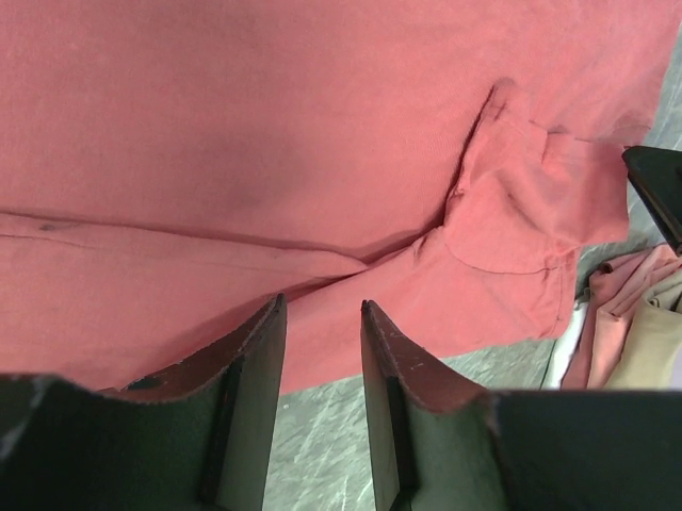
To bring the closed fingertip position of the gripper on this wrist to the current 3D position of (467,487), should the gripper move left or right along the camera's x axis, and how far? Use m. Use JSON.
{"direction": "right", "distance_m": 0.018}

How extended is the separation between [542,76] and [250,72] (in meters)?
0.211

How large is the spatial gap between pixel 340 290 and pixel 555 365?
0.400m

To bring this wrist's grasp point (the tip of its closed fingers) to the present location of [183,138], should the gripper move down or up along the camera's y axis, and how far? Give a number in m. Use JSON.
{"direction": "up", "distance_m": 0.065}

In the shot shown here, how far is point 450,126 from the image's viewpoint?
0.247m

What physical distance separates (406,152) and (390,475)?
199 millimetres

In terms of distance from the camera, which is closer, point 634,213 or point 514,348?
point 514,348

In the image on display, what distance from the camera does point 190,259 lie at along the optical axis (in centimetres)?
18.4

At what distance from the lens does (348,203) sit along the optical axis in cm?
22.8

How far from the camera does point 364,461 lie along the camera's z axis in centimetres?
35.6

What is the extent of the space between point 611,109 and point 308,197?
0.297m

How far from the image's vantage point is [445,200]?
0.899ft

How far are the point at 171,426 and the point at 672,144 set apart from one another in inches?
23.38

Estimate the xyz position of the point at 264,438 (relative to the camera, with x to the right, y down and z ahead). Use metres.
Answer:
(-0.020, 0.049, 0.114)

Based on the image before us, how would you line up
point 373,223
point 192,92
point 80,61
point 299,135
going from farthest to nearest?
point 373,223
point 299,135
point 192,92
point 80,61

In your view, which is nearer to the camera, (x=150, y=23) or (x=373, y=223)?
(x=150, y=23)

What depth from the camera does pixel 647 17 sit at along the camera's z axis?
0.324m

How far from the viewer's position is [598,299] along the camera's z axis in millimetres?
457

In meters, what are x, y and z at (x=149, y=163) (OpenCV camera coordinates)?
(-0.074, -0.037, 0.162)

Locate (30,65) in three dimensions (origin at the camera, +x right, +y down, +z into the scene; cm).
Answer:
(-9.8, -6.1, 13.0)

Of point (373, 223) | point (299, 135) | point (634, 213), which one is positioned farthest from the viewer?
point (634, 213)

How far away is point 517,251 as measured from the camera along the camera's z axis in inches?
13.59

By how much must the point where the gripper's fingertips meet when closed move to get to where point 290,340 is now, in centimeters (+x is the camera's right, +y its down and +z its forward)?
(-2.2, 2.9, 8.7)

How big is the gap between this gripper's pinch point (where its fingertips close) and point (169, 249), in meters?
0.075

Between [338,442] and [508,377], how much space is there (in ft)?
0.788

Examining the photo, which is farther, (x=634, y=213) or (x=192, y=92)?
(x=634, y=213)

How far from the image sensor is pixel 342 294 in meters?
0.242
